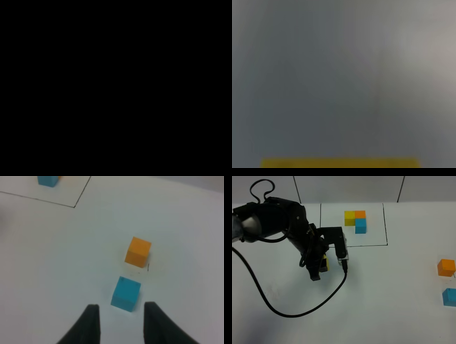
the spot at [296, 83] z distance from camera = 19.9cm
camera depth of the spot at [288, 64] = 19.7cm
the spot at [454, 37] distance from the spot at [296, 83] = 7.8cm
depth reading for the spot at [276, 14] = 19.1cm
